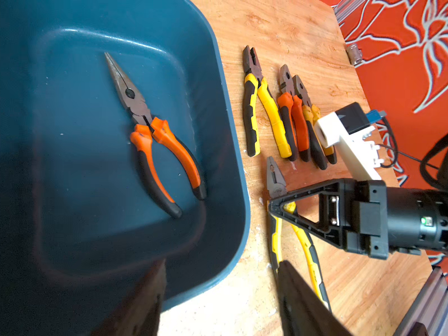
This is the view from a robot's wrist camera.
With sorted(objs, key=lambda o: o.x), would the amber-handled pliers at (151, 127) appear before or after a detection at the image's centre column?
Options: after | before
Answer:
before
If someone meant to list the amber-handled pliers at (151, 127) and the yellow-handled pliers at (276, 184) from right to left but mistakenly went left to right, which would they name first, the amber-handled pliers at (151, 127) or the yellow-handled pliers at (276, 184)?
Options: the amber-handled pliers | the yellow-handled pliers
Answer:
the amber-handled pliers
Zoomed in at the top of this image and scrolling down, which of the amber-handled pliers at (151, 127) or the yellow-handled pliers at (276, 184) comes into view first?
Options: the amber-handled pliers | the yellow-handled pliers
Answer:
the amber-handled pliers
